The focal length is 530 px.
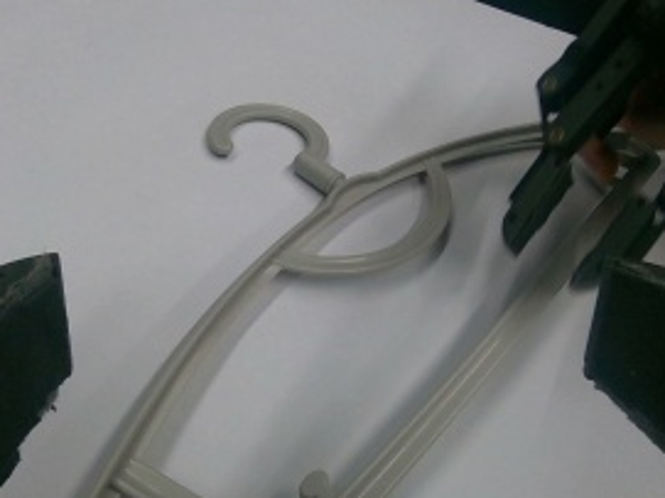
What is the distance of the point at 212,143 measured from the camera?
0.28m

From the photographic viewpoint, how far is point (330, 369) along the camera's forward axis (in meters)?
0.21

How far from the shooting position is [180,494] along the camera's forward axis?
0.17 metres

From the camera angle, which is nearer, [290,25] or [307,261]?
[307,261]

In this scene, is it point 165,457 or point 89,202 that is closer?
point 165,457

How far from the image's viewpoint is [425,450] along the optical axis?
196 millimetres

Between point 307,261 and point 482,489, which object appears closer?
point 482,489

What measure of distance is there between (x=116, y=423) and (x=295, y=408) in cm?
6.3

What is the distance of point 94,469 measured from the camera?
0.16 meters

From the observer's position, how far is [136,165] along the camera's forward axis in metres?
0.26

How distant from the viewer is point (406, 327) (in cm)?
23.0

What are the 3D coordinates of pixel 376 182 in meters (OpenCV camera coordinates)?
(0.023, -0.035, 0.288)

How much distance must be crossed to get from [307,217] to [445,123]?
131mm

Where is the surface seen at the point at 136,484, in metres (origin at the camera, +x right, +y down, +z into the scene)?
(-0.062, 0.075, 0.164)

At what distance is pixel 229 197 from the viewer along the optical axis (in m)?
0.26

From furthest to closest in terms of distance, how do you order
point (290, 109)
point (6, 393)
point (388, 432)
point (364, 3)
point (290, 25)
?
point (364, 3), point (290, 25), point (290, 109), point (388, 432), point (6, 393)

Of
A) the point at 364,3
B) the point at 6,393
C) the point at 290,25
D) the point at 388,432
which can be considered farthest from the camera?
the point at 364,3

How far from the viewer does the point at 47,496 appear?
6.13 inches

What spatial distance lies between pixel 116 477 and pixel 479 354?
0.15 meters

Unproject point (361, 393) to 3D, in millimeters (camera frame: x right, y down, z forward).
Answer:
(11, 55, 205)

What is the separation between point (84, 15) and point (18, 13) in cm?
4.2

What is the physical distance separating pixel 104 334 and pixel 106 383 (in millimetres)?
21

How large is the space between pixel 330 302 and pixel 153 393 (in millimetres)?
82
